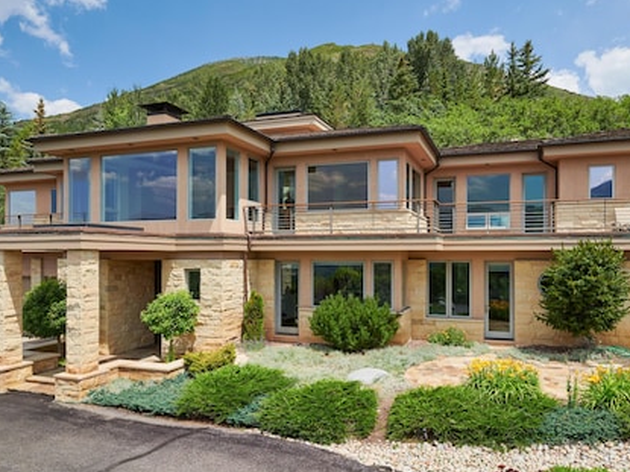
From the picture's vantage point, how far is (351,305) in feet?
46.3

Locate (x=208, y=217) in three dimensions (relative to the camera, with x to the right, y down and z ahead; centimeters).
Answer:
(-362, -64, 1502)

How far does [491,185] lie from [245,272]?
11.1 metres

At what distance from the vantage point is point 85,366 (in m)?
11.9

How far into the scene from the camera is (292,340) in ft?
52.1

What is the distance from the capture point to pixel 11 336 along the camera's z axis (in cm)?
1315

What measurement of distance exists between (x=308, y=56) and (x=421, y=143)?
51826mm

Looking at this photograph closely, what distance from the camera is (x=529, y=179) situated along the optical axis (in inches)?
666

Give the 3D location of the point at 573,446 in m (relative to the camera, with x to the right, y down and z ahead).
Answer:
(4.84, 3.95, 7.23)

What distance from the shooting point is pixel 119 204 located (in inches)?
649

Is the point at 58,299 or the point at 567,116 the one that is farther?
the point at 567,116

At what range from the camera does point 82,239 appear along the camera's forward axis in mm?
11788

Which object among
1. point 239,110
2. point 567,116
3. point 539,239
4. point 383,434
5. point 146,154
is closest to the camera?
point 383,434

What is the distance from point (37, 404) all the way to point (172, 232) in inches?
245

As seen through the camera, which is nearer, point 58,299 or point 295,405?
point 295,405

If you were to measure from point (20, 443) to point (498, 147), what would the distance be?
1810 centimetres

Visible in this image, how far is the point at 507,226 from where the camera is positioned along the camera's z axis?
55.7ft

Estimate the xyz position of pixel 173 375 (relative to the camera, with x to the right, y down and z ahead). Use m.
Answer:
(-3.95, 3.99, 12.33)

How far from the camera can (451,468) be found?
702cm

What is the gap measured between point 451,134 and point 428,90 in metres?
29.3

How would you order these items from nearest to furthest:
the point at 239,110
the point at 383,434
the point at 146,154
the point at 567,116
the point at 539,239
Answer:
the point at 383,434
the point at 539,239
the point at 146,154
the point at 567,116
the point at 239,110

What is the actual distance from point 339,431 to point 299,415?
95 centimetres

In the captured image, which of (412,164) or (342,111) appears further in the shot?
(342,111)
